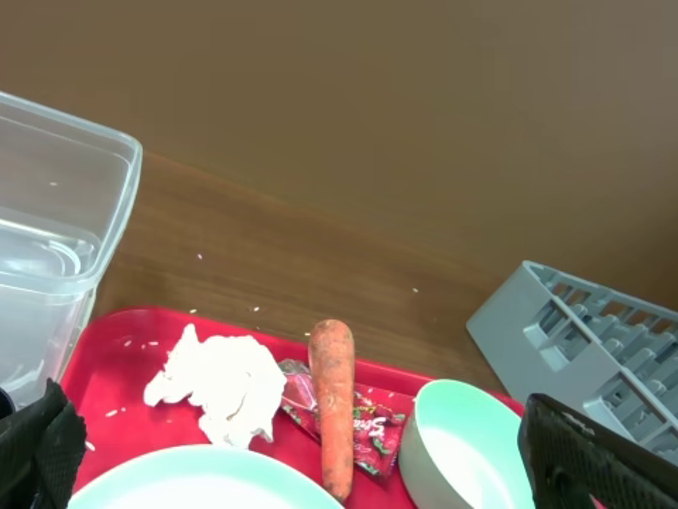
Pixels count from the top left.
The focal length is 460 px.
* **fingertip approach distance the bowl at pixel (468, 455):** 0.180 meters.
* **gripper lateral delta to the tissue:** 0.051 meters to the left.
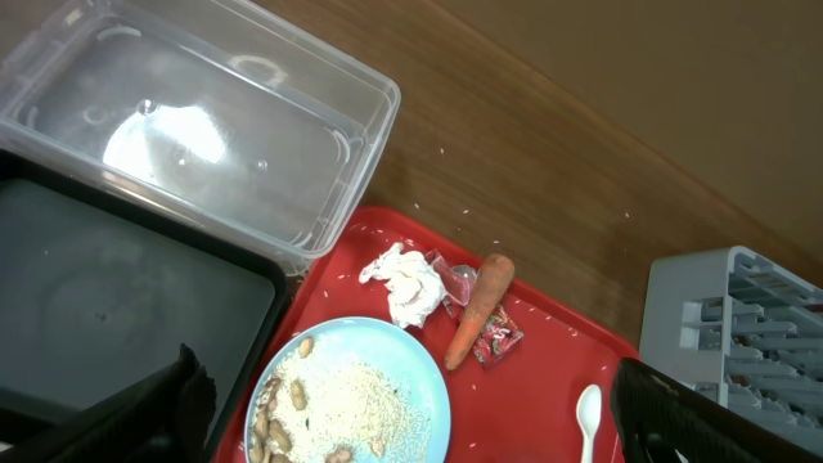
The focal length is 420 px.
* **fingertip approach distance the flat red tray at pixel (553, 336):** 0.309 meters.
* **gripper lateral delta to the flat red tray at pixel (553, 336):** 0.163 meters to the right.
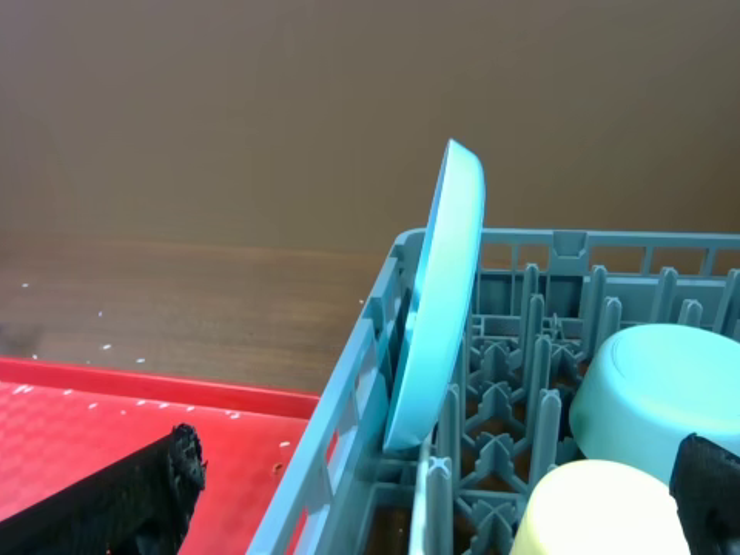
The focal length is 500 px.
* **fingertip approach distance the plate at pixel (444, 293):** 0.101 meters.
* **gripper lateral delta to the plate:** 0.003 meters to the right.
